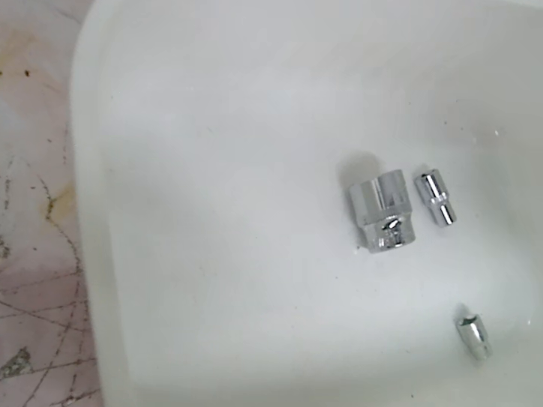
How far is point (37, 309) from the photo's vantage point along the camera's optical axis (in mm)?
163

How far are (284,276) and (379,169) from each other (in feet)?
0.225

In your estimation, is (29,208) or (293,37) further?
(293,37)

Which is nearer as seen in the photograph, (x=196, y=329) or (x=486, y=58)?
(x=196, y=329)

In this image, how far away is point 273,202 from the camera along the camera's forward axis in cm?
20.5

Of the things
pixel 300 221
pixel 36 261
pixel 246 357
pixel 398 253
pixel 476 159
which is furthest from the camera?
pixel 476 159

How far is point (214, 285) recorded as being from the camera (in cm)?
18.7

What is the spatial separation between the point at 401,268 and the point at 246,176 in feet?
0.275

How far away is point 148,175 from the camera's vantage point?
18.4 centimetres

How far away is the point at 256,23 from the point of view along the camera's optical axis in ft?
0.597

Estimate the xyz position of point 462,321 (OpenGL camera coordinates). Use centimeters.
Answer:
(9.2, -5.4, -23.8)

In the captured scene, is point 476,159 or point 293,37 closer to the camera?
point 293,37

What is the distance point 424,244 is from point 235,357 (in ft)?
0.350

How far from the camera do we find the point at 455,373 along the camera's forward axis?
0.758ft

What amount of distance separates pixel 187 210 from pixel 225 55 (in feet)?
0.188

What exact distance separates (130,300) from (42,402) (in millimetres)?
40

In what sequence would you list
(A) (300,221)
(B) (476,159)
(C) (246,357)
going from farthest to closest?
(B) (476,159) → (A) (300,221) → (C) (246,357)

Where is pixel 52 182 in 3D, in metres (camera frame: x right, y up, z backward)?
(-0.074, 0.006, -0.173)

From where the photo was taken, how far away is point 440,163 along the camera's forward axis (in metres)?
0.252

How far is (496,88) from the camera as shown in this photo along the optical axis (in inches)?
9.98

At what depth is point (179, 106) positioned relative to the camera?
0.196 metres

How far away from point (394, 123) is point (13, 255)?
17.0 centimetres

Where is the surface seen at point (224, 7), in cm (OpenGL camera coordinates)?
(-1.5, 5.9, -16.9)
